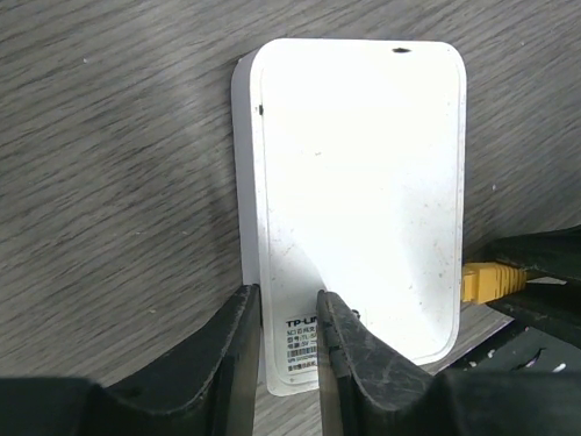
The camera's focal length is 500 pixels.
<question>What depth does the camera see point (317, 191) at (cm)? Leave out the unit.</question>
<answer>14.2</answer>
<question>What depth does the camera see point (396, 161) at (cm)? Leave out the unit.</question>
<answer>15.0</answer>
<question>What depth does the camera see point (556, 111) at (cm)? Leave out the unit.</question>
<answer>19.8</answer>
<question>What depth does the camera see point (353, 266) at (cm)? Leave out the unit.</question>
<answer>15.1</answer>
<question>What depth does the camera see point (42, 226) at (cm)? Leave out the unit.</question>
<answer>14.1</answer>
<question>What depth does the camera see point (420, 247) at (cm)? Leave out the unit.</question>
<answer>15.8</answer>
